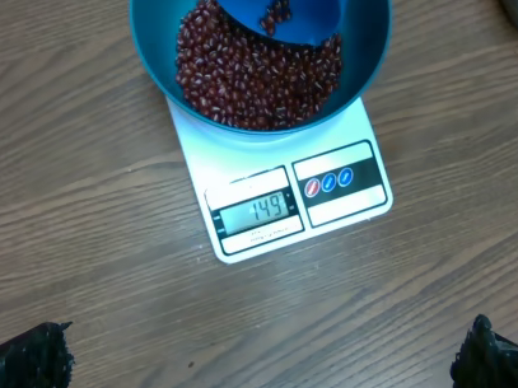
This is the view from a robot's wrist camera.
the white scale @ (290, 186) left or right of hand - Right
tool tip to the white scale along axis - 0.24 m
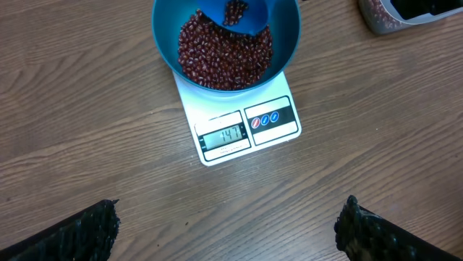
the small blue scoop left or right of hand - Right
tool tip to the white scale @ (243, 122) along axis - 0.24 m
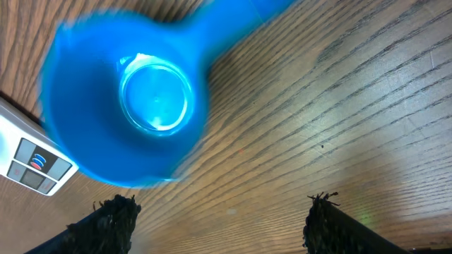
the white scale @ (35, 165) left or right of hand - Left
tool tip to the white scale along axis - 0.16 m
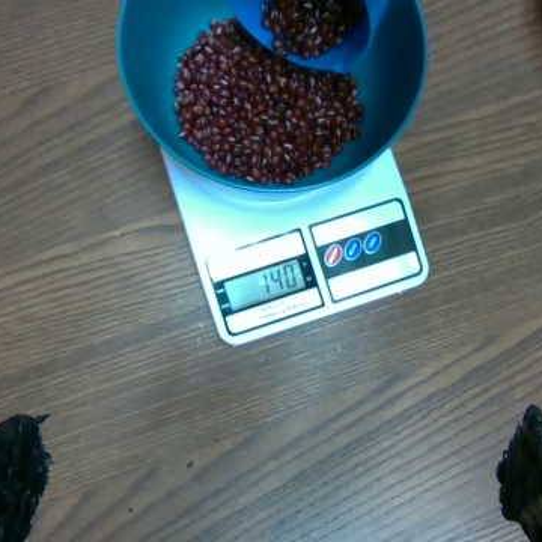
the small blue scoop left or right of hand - Right
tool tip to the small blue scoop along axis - 0.28 m
